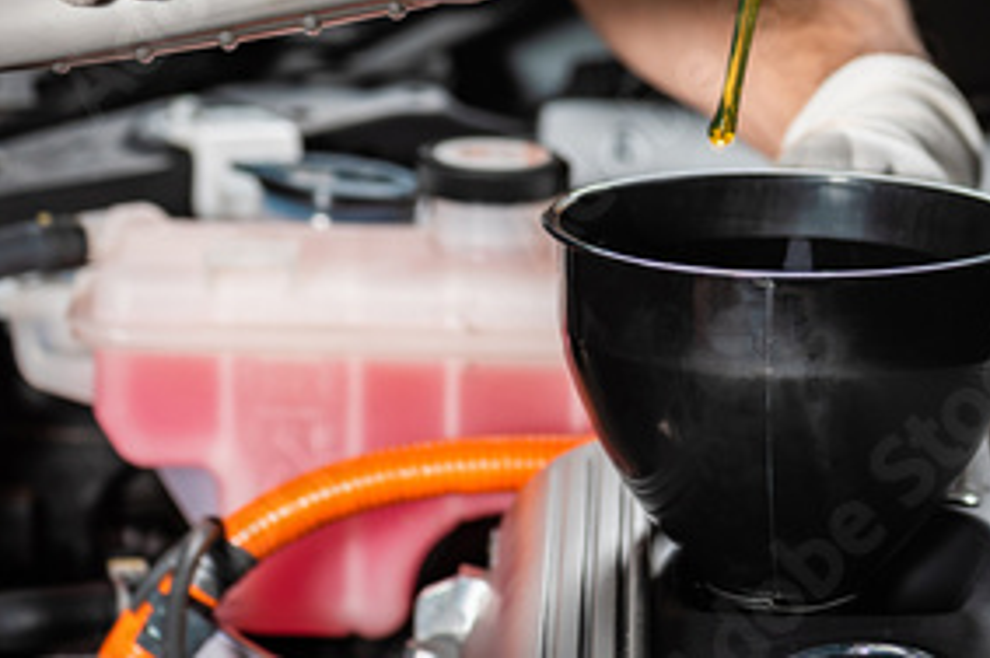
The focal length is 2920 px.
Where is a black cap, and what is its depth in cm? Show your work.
Position in the image: (491, 169)
Endpoints: (421, 169), (568, 173)
Apparent size = sqrt((568 - 421)^2 + (173 - 169)^2) = 147 px
Real size ≈ 5.3 cm
Depth = focal length * real size / apparent size = 2920 * 5.3 / 147 = 105.3 cm
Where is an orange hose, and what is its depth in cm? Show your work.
Position in the image: (390, 484)
Endpoints: (225, 526), (585, 439)
Apparent size = sqrt((585 - 225)^2 + (526 - 439)^2) = 370 px
Real size ≈ 12.1 cm
Depth = focal length * real size / apparent size = 2920 * 12.1 / 370 = 95.5 cm
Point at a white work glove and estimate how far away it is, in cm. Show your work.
Position in the image: (886, 124)
Endpoints: (795, 117), (981, 131)
Apparent size = sqrt((981 - 795)^2 + (131 - 117)^2) = 187 px
Real size ≈ 6.7 cm
Depth = focal length * real size / apparent size = 2920 * 6.7 / 187 = 104.6 cm
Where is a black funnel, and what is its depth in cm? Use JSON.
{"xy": [792, 362], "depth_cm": 79.2}
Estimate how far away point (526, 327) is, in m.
1.016
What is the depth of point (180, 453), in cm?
100.8
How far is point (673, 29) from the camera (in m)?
1.210
